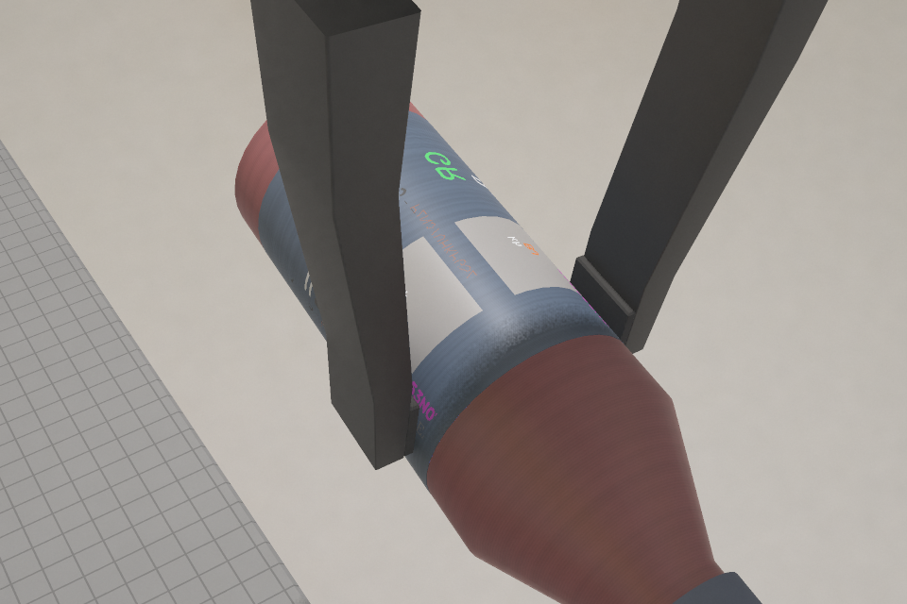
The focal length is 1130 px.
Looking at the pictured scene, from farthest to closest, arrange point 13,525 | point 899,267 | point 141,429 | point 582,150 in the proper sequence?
point 582,150 → point 899,267 → point 141,429 → point 13,525

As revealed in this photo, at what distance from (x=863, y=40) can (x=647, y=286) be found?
2.713m

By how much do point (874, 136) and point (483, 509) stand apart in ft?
7.800

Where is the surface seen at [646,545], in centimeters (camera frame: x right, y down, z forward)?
(4.0, 5.0, 23.3)

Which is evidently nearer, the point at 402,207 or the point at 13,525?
the point at 402,207

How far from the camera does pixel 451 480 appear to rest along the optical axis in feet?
0.818

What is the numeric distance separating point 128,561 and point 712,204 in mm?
300

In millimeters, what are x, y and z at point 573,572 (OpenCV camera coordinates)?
(25, 57, 237)

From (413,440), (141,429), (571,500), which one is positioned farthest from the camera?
(141,429)

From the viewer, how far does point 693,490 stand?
0.813 feet

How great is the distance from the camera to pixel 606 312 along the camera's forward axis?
280 millimetres

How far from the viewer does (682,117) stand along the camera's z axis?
24.4 centimetres

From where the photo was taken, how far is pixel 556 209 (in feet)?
7.311

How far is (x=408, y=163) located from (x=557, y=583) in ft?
0.358

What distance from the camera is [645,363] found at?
6.217 feet

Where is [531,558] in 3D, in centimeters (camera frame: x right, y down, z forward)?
(1.7, 5.5, 24.1)

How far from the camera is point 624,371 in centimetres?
25.0

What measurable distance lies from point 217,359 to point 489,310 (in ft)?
5.623

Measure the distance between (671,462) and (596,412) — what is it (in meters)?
0.021

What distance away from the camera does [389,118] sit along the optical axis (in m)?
0.175

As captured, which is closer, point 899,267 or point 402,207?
point 402,207

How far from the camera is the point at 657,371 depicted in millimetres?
1881
